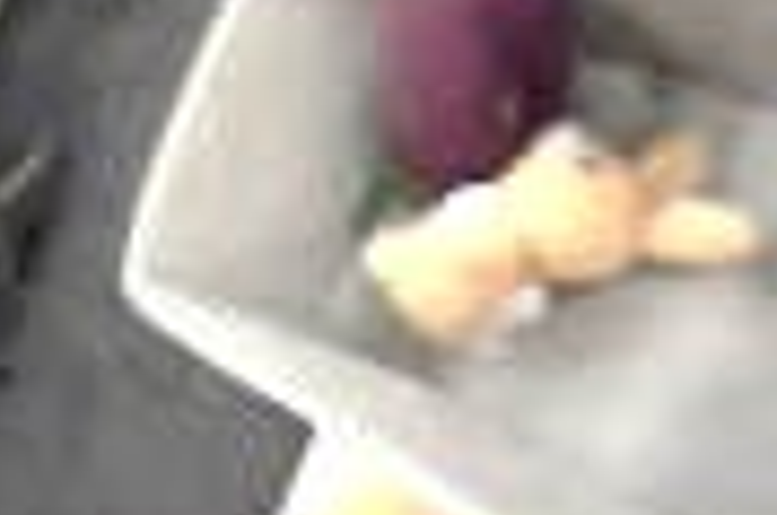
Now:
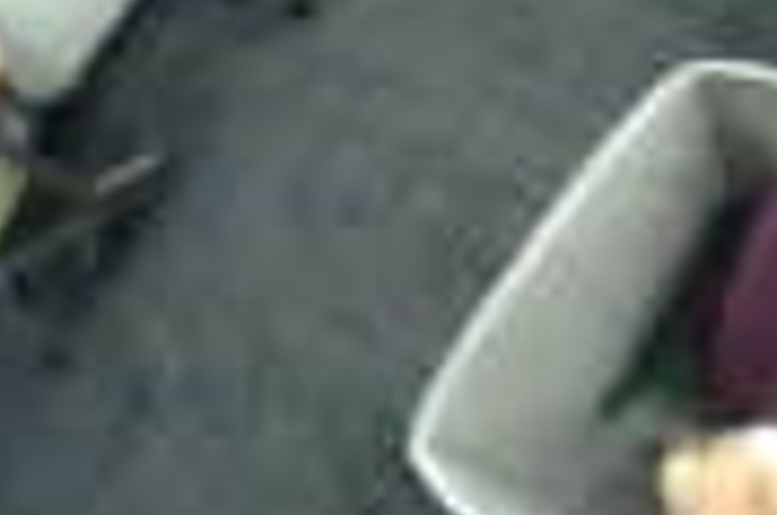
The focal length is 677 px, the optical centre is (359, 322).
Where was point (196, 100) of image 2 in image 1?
[71, 90]
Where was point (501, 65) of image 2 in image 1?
out of view
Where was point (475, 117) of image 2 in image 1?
hidden
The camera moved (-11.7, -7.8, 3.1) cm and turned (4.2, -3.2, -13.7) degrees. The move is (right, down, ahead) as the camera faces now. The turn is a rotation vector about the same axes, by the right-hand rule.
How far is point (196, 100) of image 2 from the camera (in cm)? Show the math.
Same point in image 1: (71, 90)
Lens distortion: too large to triangulate
Depth ≈ 240.7 cm
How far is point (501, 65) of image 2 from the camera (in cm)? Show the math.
Same point in image 1: out of view, so can't triangulate
Depth ≈ 165.1 cm
